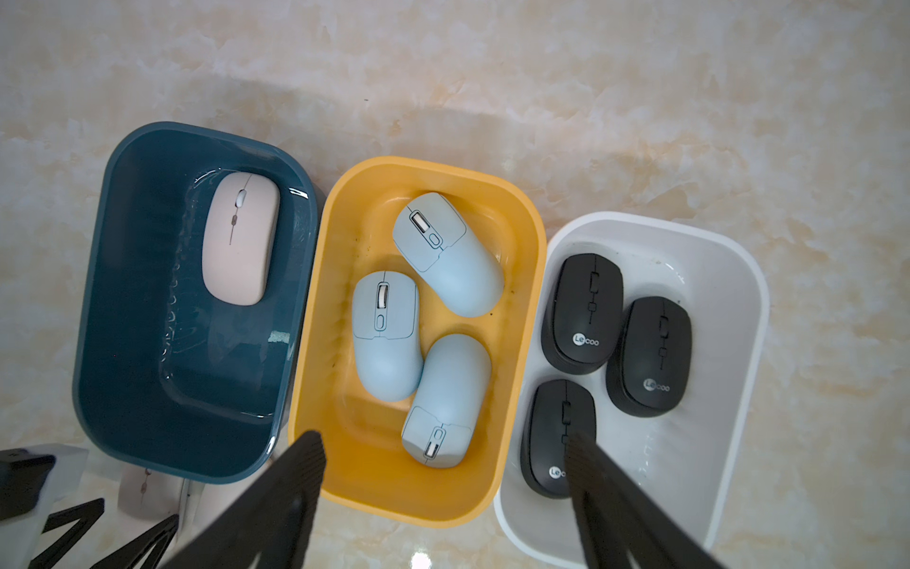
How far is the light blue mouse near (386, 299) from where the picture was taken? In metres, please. 0.266 m
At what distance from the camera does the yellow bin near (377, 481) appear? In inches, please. 10.2 in
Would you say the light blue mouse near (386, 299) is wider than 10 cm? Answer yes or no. No
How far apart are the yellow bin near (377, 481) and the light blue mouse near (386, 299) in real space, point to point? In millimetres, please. 139 mm
